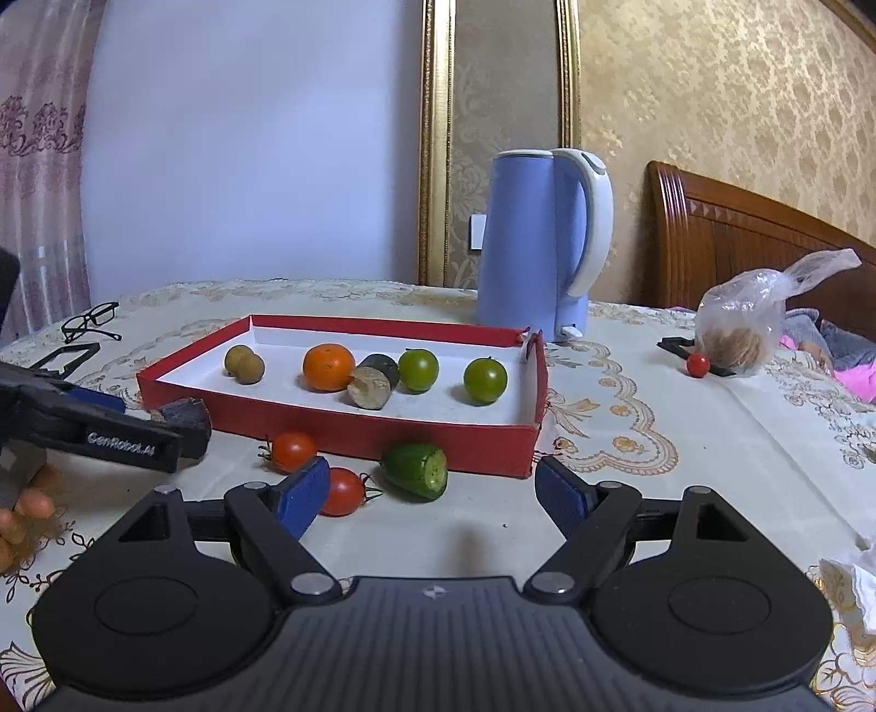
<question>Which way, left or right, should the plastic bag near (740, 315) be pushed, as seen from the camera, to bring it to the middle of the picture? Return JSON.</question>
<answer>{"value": "left"}</answer>
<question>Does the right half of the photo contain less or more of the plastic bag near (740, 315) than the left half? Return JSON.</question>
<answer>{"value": "more"}</answer>
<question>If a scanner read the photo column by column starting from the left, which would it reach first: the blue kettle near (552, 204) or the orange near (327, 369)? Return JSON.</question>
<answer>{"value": "the orange"}</answer>
